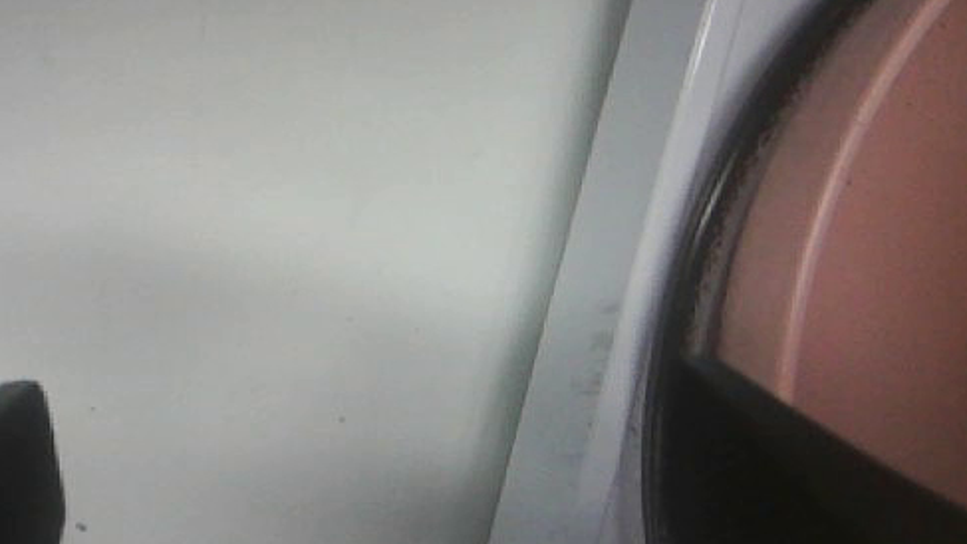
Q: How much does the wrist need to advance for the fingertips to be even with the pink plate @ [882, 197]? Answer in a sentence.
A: Along where the gripper points, the separation between its tips and the pink plate @ [882, 197] is 0.087 m.
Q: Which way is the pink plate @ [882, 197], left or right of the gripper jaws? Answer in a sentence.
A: To grasp the pink plate @ [882, 197], the jaws have to slide right.
